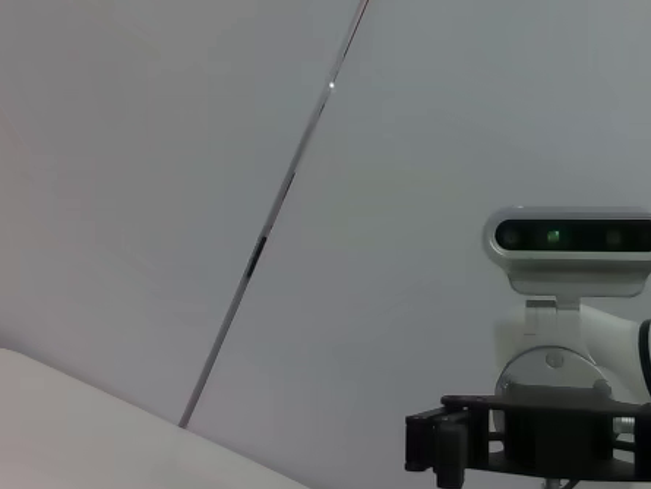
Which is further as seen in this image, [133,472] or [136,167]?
[136,167]

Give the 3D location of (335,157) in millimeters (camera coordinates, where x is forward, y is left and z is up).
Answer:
(853, -10, 84)

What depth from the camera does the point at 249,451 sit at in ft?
2.844

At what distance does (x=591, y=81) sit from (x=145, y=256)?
457 mm

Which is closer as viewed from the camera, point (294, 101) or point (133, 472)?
point (133, 472)

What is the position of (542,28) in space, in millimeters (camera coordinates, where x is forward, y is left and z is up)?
(820, -200, 199)

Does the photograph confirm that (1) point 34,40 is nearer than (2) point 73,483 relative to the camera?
No

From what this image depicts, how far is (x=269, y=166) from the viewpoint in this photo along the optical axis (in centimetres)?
86.4

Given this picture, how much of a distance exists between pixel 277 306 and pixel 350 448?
152 mm

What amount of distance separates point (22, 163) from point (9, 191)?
0.031 meters

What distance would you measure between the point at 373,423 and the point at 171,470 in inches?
7.78

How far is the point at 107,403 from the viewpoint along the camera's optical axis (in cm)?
85.8

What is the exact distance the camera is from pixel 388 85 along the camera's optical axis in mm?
844

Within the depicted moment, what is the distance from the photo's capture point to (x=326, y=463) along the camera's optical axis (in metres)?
0.854

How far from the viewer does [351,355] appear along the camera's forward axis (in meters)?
0.850

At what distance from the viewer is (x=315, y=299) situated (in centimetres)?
85.6

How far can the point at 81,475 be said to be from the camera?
0.673 meters

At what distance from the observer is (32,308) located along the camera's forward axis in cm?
90.8

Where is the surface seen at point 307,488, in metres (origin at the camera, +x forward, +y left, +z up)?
(0.853, 0.017, -0.232)

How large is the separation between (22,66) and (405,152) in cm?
40.0

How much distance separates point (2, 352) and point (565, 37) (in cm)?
61.5
